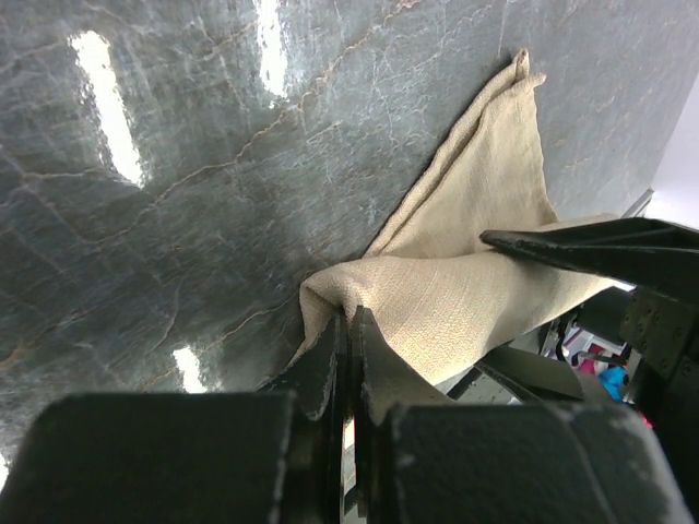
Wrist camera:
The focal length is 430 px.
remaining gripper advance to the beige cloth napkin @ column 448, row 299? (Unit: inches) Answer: 0.7 inches
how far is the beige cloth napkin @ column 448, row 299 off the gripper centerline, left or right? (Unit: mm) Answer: Right by 39 millimetres
